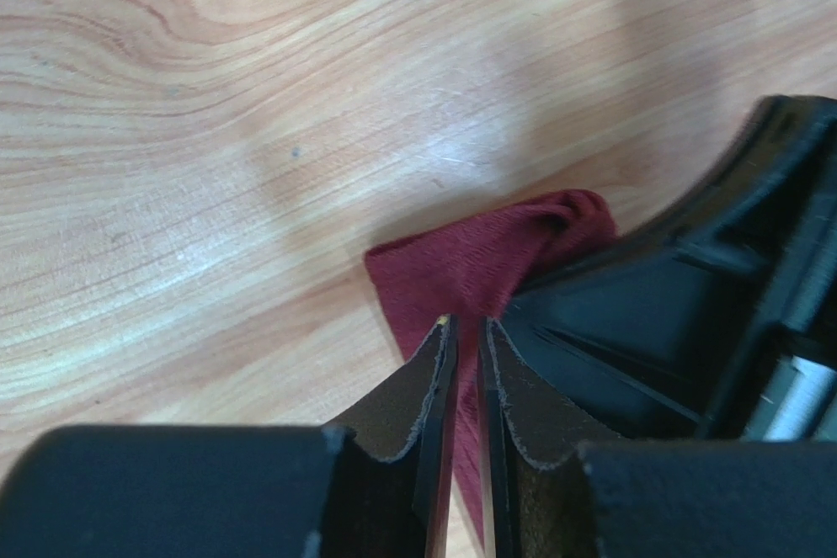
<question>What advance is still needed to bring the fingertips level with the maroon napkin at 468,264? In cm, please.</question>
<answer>about 3 cm</answer>
